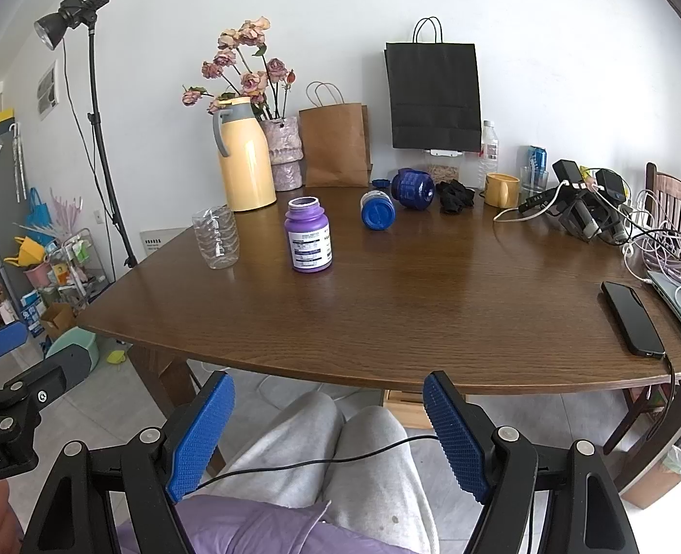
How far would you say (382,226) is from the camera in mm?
545

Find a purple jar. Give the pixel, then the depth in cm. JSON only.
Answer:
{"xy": [308, 235], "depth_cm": 39.6}

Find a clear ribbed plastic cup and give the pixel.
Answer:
[216,239]

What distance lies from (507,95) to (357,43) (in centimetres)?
48.4

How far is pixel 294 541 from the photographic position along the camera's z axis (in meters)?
0.166

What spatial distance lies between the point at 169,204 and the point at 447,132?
114.5 cm

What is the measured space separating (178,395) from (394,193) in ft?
2.111

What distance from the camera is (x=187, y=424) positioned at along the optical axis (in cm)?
7.3

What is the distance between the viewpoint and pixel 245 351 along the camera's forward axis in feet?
0.957

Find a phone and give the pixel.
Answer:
(631, 317)

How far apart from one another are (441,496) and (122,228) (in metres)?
1.385

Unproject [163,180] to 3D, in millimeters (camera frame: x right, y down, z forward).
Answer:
(-768, -436, 1092)

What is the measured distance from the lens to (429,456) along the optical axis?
817 millimetres

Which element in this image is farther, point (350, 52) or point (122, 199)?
point (122, 199)

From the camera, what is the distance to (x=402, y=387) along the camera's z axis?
247 mm

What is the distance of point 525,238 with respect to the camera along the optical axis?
1.646ft

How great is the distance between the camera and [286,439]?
376 mm

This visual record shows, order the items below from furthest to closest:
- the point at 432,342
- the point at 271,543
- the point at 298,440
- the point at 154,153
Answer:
1. the point at 154,153
2. the point at 298,440
3. the point at 432,342
4. the point at 271,543

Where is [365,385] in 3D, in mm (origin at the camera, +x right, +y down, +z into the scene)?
(23, 97, 256)

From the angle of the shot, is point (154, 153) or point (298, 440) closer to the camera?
point (298, 440)
